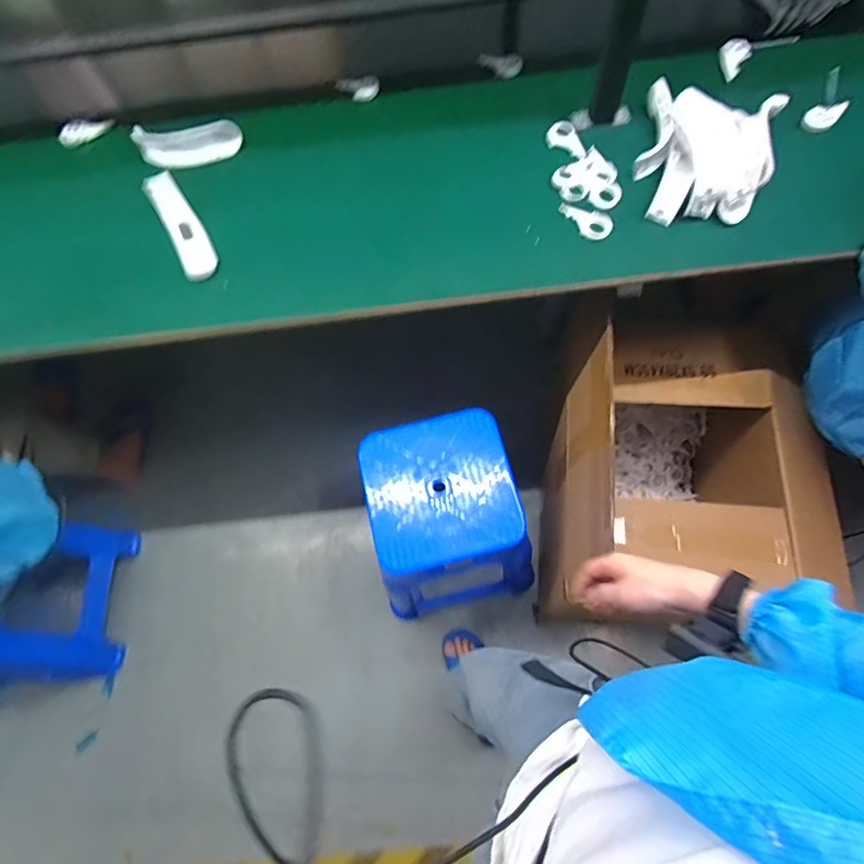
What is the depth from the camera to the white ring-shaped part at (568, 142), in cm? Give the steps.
Edge pixels: (558, 121), (578, 160)
Actual size across the view ≈ 8.0 cm
Size in pixels = √((578 − 558)² + (160 − 121)²) = 44 px
Focal length ≈ 510 px
Distance from the camera = focal length × actual size / size in pixels = 510 × 8.0 / 44 = 92.7 cm
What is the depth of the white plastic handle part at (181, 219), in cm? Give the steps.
Edge pixels: (156, 173), (208, 279)
Actual size across the view ≈ 20.5 cm
Size in pixels = √((208 − 156)² + (279 − 173)²) = 118 px
Distance from the camera = focal length × actual size / size in pixels = 510 × 20.5 / 118 = 88.6 cm
